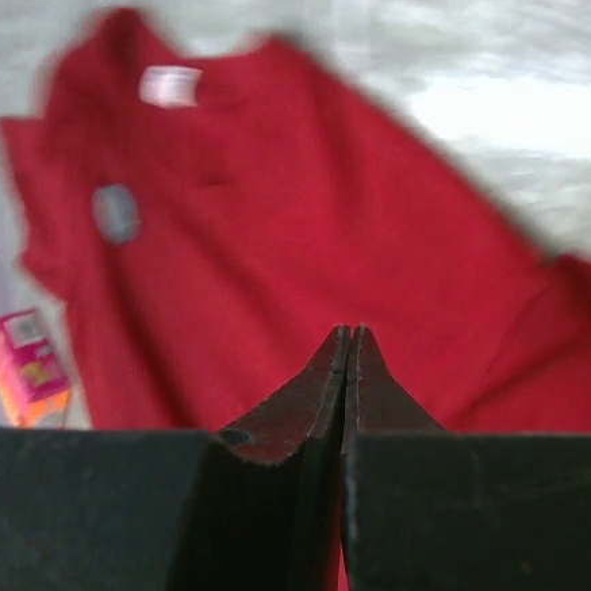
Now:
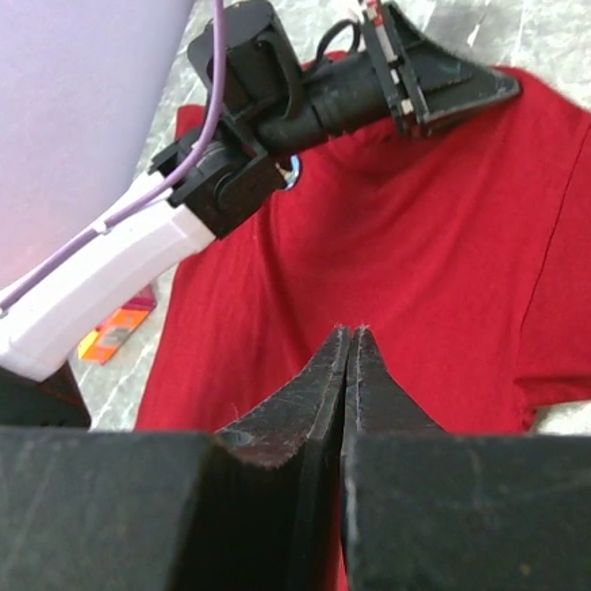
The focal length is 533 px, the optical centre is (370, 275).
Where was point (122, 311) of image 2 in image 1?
[35, 405]
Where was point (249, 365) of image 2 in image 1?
hidden
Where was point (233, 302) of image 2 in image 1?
[132, 391]
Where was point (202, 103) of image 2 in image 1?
[11, 113]
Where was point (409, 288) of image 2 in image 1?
hidden
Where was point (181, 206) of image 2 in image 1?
out of view
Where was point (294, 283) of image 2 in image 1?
[179, 374]
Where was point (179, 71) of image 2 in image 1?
out of view
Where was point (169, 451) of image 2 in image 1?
on the gripper
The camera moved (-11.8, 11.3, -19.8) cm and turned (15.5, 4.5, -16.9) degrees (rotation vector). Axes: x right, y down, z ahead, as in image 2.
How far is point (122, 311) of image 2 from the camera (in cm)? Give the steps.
Match in image 1: (35, 405)
Lens distortion: small
With the camera's turn undone = (35, 405) rotated by (-15.5, -4.5, 16.9) degrees = (-109, 452)
Disparity in x = -109 - 122 = -231 px
Pixels from centre = -109 - 370 = -479 px
Depth = (focal length * move right - pixels from centre * move ahead) / disparity = (533 * (-11.8) - (-479) * (-19.8)) / (-231) = (-6289.4 - 9484.2) / (-231) = -15773.6 / (-231) = 68.3 cm
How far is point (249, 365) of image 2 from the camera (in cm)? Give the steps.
Match in image 1: hidden, so can't triangulate
Depth by eye: about 55.6 cm
